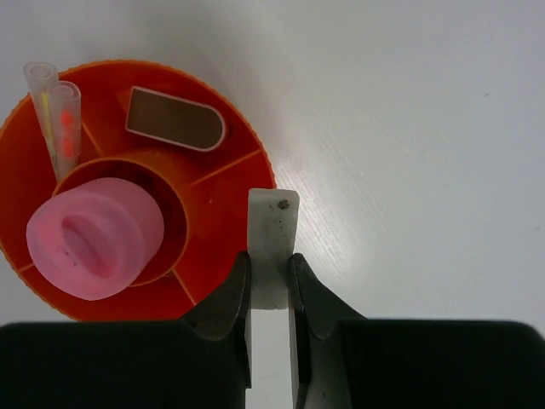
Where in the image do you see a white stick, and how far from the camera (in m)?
(272, 230), 0.139 m

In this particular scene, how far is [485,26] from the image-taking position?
0.26 meters

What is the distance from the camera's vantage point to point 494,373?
3.0cm

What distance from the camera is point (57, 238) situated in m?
0.11

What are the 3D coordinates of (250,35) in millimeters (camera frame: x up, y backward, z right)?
(128, -247, -21)

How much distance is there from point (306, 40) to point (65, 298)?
0.776 ft

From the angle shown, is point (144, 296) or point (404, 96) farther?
point (404, 96)

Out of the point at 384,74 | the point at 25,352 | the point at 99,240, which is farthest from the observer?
the point at 384,74

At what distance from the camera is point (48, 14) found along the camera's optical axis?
231 mm

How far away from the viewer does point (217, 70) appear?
250 mm

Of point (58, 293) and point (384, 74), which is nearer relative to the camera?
point (58, 293)

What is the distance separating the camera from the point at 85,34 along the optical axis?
236 millimetres

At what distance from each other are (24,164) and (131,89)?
0.07 meters

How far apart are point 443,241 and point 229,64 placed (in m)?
0.24

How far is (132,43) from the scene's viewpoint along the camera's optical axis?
0.24 metres

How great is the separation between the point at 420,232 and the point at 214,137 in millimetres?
203

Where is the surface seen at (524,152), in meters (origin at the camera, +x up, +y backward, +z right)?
(0.049, -0.288, 0.214)

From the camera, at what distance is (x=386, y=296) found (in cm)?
31.1
